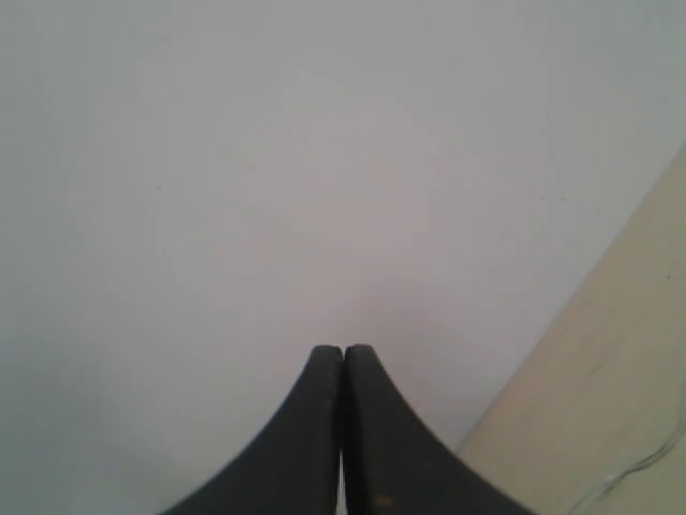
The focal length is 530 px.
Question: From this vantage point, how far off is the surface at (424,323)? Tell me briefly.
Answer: Along the camera's viewing axis, the surface at (424,323) is 68.3 cm out.

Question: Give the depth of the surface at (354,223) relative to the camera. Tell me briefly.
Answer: Seen from the camera, the surface at (354,223) lies at a depth of 65.7 cm.

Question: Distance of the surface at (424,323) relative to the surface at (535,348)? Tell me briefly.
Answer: Between the surface at (535,348) and the surface at (424,323), the distance is 14.3 cm.

